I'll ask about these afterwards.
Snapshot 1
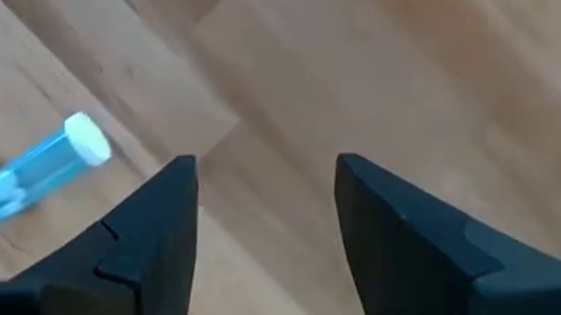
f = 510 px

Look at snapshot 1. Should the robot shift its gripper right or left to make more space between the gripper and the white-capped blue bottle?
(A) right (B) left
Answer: (A)
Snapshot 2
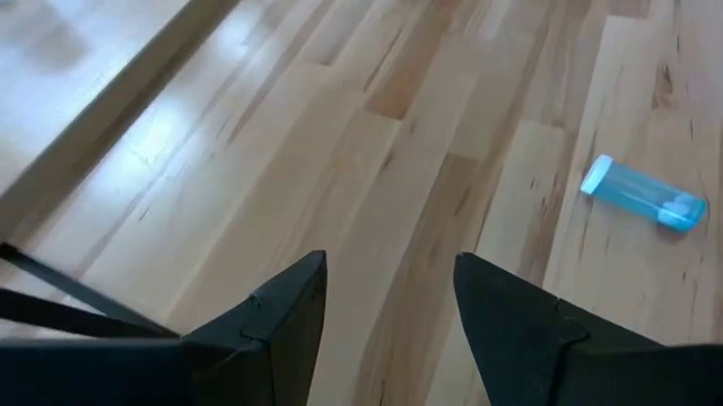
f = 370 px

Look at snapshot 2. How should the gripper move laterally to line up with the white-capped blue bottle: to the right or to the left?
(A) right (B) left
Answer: (A)
